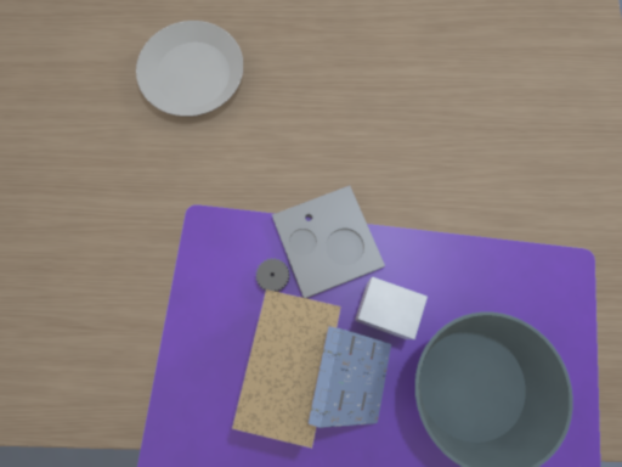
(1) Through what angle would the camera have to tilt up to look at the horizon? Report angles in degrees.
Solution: 76 deg
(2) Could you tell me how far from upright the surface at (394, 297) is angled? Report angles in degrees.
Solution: 90 deg
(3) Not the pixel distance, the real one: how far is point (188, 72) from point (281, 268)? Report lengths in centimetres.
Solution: 31.4 centimeters
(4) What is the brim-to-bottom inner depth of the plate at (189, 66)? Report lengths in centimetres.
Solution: 1.7 centimeters
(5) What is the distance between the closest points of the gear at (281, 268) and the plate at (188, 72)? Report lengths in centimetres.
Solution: 21.7 centimeters
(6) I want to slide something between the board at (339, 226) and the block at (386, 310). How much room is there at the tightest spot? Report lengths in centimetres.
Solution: 1.0 centimeters
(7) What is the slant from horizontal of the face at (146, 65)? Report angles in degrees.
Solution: 39 deg
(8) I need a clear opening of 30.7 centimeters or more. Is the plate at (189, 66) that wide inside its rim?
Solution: No
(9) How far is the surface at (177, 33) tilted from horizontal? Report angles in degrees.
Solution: 39 deg
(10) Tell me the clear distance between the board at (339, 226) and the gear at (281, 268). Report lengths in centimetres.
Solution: 0.5 centimeters
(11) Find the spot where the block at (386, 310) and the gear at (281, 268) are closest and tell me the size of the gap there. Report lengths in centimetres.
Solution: 9.4 centimeters
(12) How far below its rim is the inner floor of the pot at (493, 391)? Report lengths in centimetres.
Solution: 6.5 centimeters
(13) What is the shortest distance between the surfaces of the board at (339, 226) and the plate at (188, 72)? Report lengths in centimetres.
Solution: 16.6 centimeters
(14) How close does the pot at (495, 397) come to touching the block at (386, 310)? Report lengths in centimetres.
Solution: 1.5 centimeters
